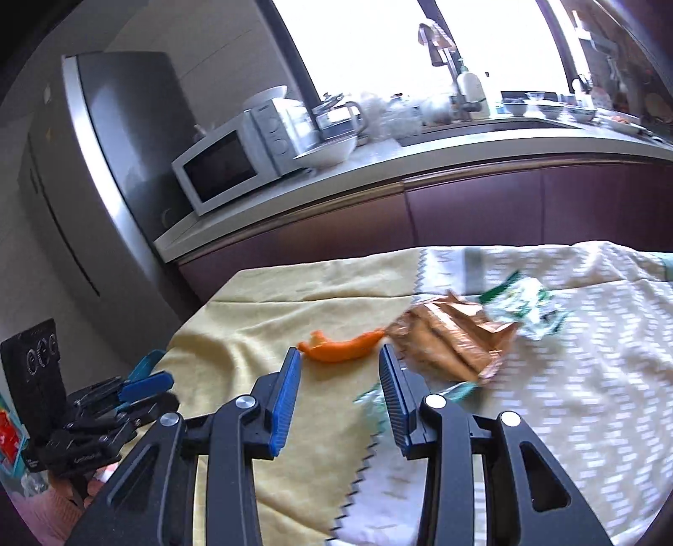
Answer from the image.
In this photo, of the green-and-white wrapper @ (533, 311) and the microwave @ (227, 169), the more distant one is the microwave.
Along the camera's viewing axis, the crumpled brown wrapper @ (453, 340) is 7.1 inches out.
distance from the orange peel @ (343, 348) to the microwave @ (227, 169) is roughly 29.3 inches
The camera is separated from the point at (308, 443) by 7.0 inches.
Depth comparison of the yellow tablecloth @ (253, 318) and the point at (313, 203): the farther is the point at (313, 203).
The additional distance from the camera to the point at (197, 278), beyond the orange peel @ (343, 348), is 20.5 inches.
